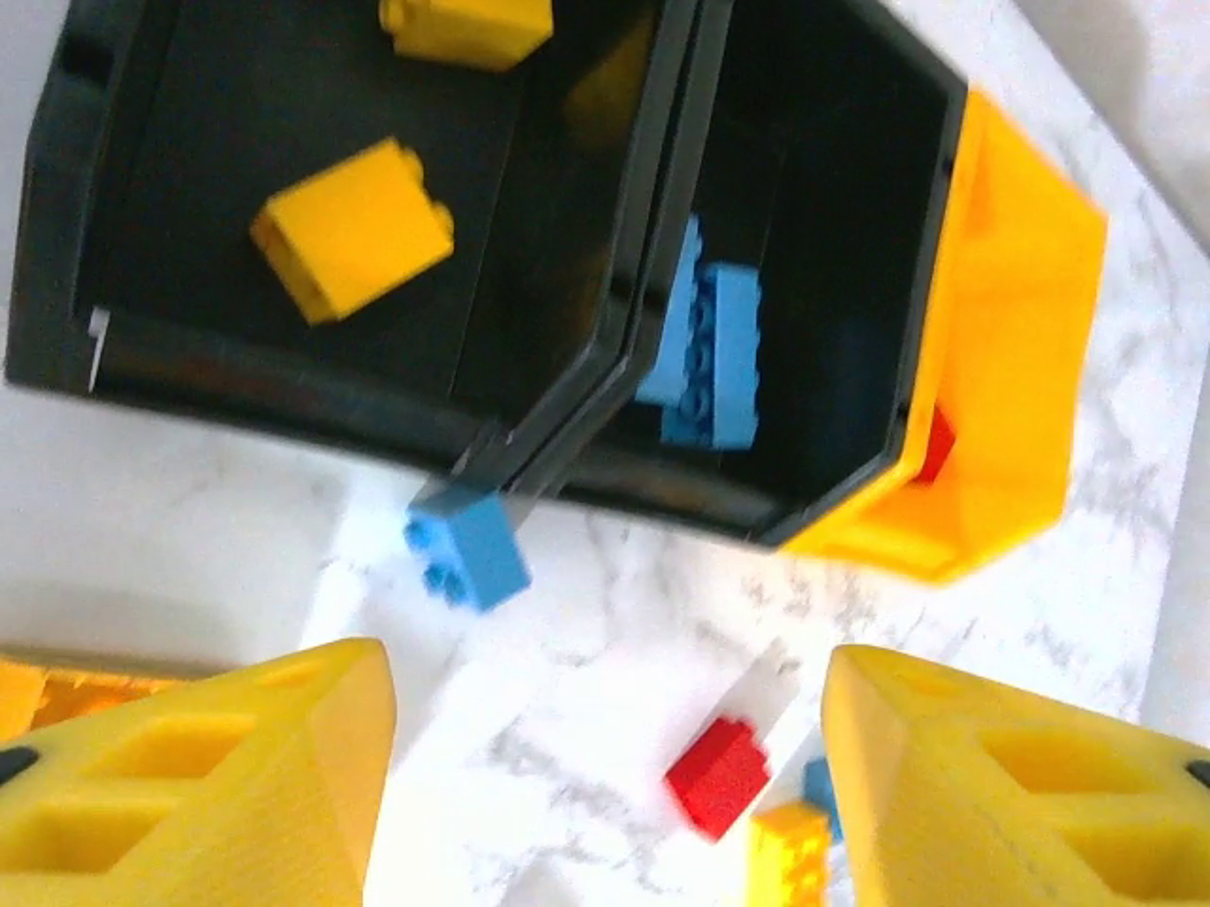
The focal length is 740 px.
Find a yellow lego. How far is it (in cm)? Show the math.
Pixel: (360, 227)
Endpoints: (279, 275), (423, 189)
Size in the image = sqrt((423 - 279)^2 + (275 - 189)^2) = 168 px
Physical size: about 4.6 cm
Distance from the camera = focal length * physical size / size in the image = 740 * 4.6 / 168 = 20.3 cm
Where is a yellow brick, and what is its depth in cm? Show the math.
Pixel: (787, 839)
Endpoints: (749, 853), (824, 856)
Size in the image = sqrt((824 - 749)^2 + (856 - 853)^2) = 75 px
Physical size: about 3.4 cm
Distance from the camera = focal length * physical size / size in the image = 740 * 3.4 / 75 = 33.5 cm
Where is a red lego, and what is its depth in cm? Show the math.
Pixel: (721, 773)
Endpoints: (686, 813), (753, 741)
Size in the image = sqrt((753 - 686)^2 + (813 - 741)^2) = 98 px
Physical size: about 4.0 cm
Distance from the camera = focal length * physical size / size in the image = 740 * 4.0 / 98 = 30.2 cm
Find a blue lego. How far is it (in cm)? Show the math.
Pixel: (460, 530)
Endpoints: (440, 490), (491, 608)
Size in the image = sqrt((491 - 440)^2 + (608 - 490)^2) = 129 px
Physical size: about 3.9 cm
Distance from the camera = focal length * physical size / size in the image = 740 * 3.9 / 129 = 22.4 cm
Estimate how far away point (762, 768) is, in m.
0.314
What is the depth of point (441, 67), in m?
0.233
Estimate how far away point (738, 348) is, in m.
0.266
